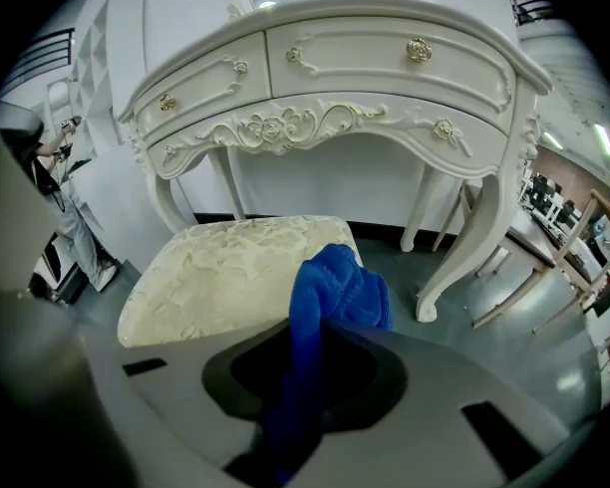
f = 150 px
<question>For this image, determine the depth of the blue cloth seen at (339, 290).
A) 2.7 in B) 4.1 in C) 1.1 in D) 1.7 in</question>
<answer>B)</answer>
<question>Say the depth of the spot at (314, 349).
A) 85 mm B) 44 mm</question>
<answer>A)</answer>
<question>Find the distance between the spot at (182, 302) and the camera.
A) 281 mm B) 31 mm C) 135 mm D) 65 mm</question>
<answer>C)</answer>
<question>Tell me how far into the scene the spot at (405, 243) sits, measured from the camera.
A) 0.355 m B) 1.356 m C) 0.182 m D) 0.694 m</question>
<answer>D)</answer>
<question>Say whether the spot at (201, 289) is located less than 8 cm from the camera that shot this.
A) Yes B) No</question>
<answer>B)</answer>
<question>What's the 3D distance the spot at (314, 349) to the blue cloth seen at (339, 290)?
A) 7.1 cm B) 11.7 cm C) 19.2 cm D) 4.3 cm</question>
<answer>D)</answer>
